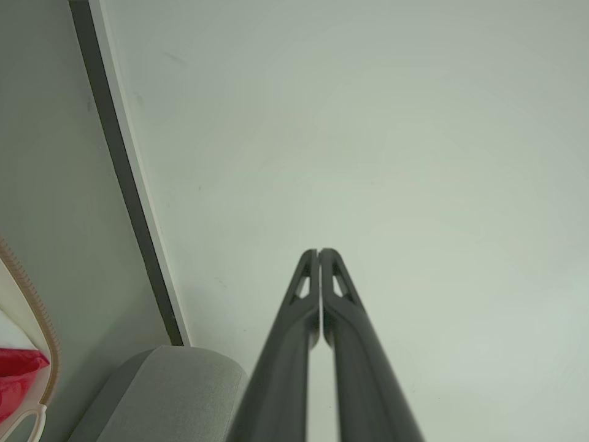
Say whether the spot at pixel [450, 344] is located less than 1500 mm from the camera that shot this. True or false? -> true
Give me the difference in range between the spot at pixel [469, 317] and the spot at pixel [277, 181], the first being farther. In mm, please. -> 130
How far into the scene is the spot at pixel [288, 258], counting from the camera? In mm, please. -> 821
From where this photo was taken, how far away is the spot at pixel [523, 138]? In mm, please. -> 623
